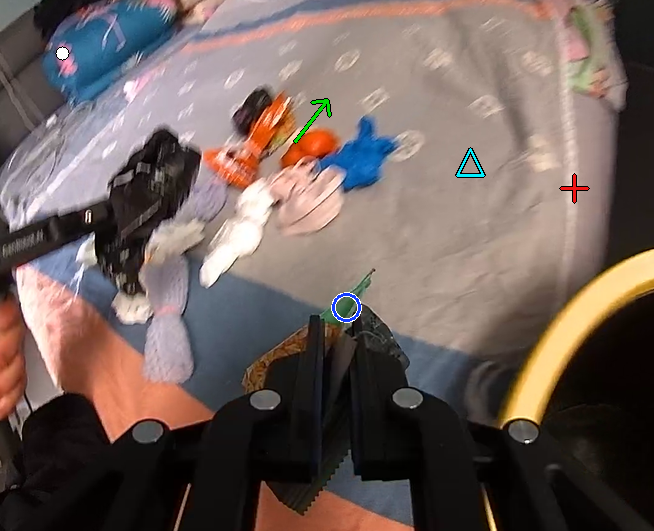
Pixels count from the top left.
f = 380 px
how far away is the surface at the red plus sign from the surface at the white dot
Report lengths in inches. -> 66.0 in
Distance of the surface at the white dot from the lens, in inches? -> 41.2 in
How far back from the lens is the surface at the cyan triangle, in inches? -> 14.3 in
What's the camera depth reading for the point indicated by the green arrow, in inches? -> 21.0 in
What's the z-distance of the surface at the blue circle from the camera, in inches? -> 5.6 in
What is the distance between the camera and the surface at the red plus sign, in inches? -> 12.2 in
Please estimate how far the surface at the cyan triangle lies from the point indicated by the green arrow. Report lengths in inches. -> 10.5 in
